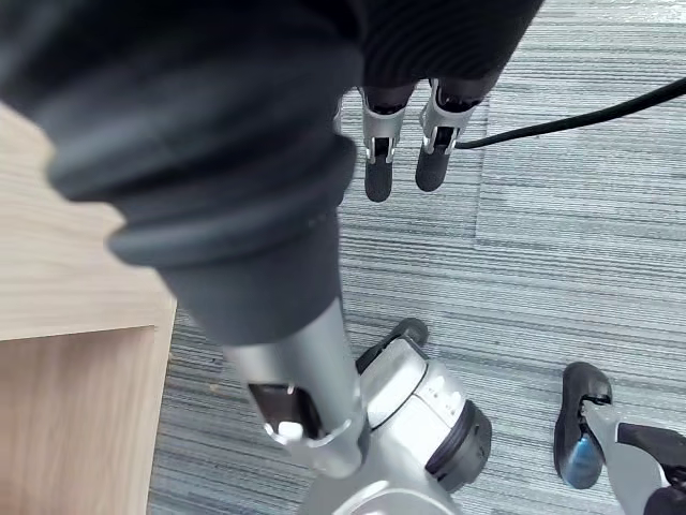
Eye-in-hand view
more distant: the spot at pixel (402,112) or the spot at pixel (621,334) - the spot at pixel (621,334)
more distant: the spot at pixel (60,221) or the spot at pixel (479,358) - the spot at pixel (479,358)
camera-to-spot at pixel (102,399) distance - 0.618 m
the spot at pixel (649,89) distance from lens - 0.534 m
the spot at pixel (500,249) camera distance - 0.567 m
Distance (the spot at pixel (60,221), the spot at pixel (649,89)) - 0.932 m
